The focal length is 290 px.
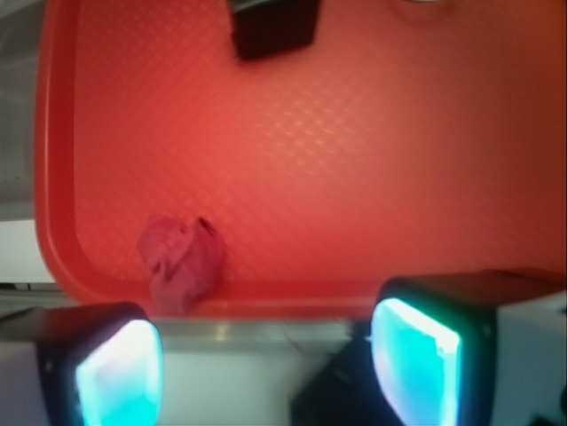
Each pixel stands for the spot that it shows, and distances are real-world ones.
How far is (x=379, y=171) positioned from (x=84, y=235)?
0.19 metres

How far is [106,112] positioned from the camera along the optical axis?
181 mm

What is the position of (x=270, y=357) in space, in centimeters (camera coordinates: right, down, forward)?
(0.0, 8.5, 17.6)

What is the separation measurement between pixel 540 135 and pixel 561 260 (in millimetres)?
75

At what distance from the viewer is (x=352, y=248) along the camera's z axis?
16.7 cm

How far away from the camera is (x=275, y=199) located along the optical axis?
17.2 cm

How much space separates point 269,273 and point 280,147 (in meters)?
0.07

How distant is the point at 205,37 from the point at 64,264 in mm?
163

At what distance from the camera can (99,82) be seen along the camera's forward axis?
0.18 metres

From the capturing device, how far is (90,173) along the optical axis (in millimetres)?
183

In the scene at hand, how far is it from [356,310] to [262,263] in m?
0.06

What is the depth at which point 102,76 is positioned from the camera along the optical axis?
181 mm

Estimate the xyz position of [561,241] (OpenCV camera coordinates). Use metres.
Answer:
(0.173, 0.015, 0.155)

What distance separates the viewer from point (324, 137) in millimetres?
169

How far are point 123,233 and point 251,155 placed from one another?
94 mm

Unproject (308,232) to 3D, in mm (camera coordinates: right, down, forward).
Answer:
(22, 9, 170)

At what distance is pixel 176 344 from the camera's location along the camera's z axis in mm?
180

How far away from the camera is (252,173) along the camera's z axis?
0.17 metres
